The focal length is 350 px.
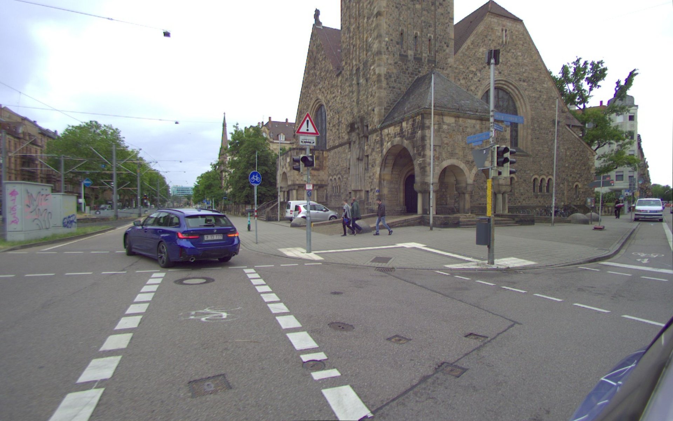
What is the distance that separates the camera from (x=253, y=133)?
48666mm

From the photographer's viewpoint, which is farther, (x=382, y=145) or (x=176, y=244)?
(x=382, y=145)

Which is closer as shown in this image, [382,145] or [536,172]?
[382,145]

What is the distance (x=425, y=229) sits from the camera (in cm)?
1786

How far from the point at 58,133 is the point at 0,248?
82522 mm

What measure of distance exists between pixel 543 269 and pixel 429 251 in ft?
11.6

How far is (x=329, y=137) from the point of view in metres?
34.5

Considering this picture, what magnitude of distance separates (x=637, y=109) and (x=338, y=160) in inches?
2522

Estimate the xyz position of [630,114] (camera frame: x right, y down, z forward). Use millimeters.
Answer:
(54089, -16016, 63181)

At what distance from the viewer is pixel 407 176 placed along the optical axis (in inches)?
1072

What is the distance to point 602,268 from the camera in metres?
8.73

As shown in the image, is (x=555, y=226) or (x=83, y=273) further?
(x=555, y=226)

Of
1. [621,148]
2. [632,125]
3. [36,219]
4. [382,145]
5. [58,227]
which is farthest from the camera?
[632,125]

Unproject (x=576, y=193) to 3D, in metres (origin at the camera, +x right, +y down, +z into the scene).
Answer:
(26.57, -1.31, 37.85)

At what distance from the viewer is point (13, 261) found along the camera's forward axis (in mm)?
9031

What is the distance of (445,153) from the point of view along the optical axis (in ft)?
69.1

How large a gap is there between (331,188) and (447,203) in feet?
38.5

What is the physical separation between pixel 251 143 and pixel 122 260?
38.5 m

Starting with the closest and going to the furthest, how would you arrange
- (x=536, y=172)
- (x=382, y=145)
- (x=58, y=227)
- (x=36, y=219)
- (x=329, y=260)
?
(x=329, y=260)
(x=36, y=219)
(x=58, y=227)
(x=382, y=145)
(x=536, y=172)

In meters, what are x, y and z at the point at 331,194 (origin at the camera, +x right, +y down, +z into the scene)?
(-0.09, -1.10, 34.32)

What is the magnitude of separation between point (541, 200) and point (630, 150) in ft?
148

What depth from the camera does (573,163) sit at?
3768cm

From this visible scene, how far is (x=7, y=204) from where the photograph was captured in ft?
40.0
